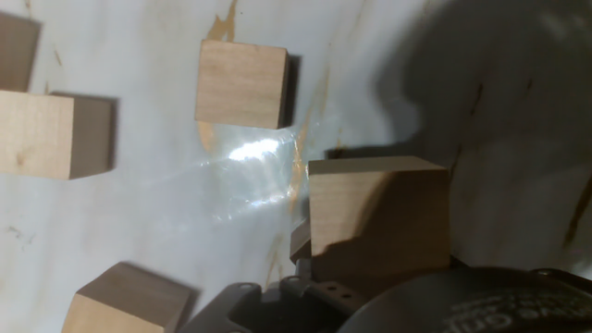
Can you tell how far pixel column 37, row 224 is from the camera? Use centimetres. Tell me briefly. 30.9 centimetres, roughly.
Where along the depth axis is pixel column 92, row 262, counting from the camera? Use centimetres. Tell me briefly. The depth is 31.0 centimetres.
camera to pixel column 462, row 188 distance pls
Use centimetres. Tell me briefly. I'd estimate 29.7 centimetres.
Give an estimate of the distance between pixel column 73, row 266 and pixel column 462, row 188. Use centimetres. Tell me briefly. Just about 28.9 centimetres.
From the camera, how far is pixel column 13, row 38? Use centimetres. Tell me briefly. It's about 27.6 centimetres away.
